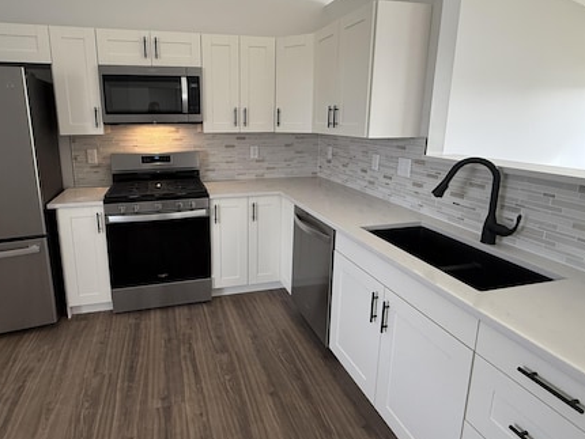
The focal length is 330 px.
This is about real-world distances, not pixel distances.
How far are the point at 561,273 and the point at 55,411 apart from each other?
2.47 m

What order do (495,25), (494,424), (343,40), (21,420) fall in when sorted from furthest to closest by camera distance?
(495,25), (343,40), (21,420), (494,424)

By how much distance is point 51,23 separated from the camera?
7.37 ft

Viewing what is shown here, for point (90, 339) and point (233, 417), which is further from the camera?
point (90, 339)

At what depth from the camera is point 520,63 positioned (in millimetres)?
3552

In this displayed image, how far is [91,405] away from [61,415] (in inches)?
5.7

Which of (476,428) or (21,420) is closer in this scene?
(476,428)

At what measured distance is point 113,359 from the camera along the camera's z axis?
6.93 ft

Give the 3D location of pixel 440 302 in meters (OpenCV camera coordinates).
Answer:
(0.52, 0.29, 1.35)

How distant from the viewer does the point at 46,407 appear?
1.74 metres

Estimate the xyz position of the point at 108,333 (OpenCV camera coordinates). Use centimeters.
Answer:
(-137, 83, 234)

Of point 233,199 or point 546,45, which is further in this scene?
point 546,45

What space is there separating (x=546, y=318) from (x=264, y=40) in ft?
8.43

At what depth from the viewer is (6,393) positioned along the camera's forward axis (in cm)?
178

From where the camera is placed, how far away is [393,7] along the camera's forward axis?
6.09 ft

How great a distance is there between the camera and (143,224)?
2.39m

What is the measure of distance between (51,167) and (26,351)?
1.30 metres

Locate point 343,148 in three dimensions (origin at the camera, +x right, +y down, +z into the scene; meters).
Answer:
(0.43, -0.66, 3.02)

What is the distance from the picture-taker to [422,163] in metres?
2.18

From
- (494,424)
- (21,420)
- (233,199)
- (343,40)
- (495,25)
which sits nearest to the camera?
(494,424)

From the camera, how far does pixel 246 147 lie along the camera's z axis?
3.13 meters

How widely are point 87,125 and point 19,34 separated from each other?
0.79 metres

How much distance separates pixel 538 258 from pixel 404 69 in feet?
3.86
